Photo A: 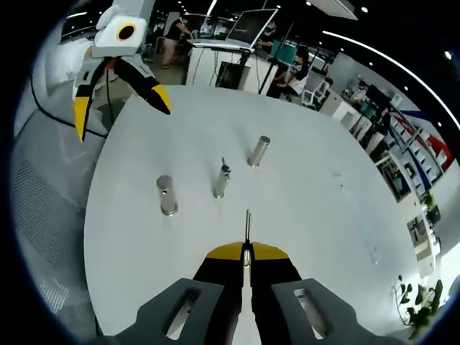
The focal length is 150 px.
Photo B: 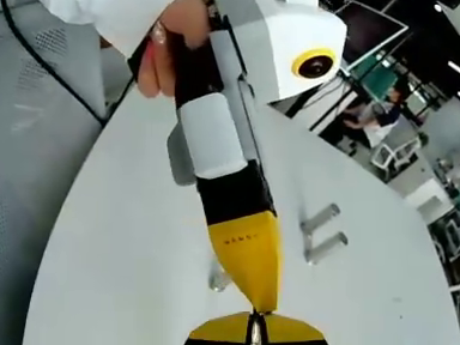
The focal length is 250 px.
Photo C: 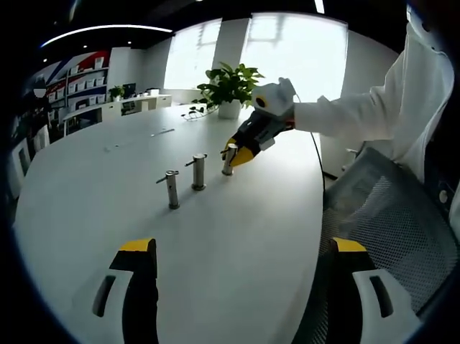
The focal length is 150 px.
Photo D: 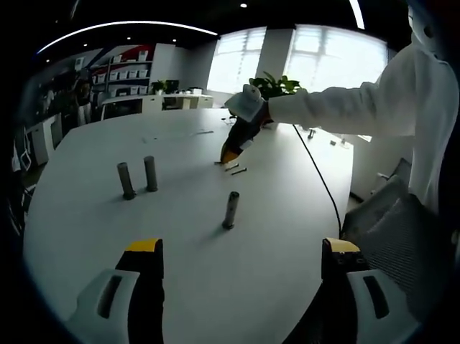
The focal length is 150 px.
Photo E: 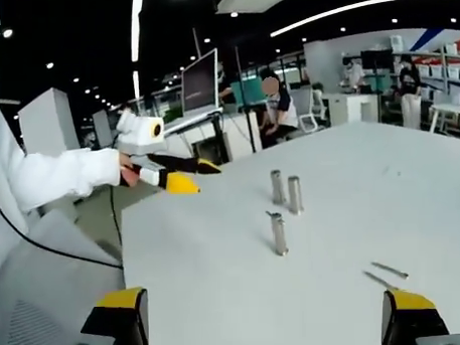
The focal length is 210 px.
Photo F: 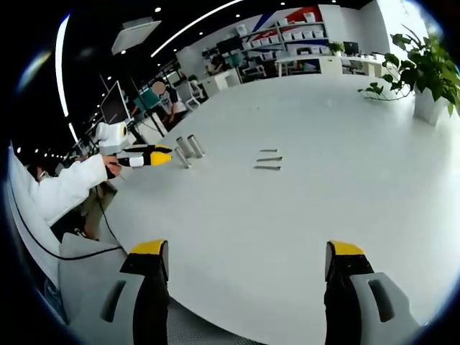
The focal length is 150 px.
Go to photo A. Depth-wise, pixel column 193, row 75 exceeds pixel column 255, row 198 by 136.2 cm.
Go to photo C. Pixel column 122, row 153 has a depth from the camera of 33.6 cm.
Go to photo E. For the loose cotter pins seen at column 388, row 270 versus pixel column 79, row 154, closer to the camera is the loose cotter pins seen at column 388, row 270.
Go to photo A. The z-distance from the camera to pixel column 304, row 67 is 158.7 cm.
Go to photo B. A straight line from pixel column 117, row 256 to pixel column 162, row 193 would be 9.3 cm long.
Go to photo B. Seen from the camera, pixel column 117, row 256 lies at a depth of 20.6 cm.
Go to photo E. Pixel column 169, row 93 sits 479.7 cm from the camera.
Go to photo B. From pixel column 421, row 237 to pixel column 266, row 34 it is 95.3 cm.
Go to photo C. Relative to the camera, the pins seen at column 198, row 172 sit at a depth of 25.4 cm.
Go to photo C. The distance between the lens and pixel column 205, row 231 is 19.8 cm.
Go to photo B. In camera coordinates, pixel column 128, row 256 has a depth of 21.2 cm.
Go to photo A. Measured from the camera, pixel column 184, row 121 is 33.2 cm away.
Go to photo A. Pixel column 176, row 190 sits 22.4 cm from the camera.
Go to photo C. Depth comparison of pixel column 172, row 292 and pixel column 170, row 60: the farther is pixel column 170, row 60.
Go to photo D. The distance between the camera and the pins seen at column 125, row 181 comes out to 20.4 cm.
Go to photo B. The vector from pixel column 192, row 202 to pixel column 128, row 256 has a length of 10.3 cm.
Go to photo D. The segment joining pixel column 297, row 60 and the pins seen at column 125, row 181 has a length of 297.3 cm.
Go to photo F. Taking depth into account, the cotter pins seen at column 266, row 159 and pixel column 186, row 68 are 590.0 cm apart.
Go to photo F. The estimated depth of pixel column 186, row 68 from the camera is 431.3 cm.
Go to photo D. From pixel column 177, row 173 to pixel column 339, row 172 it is 59.3 cm.
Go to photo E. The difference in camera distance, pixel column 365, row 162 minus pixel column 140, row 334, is 41.9 cm.
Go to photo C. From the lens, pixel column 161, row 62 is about 307.1 cm away.
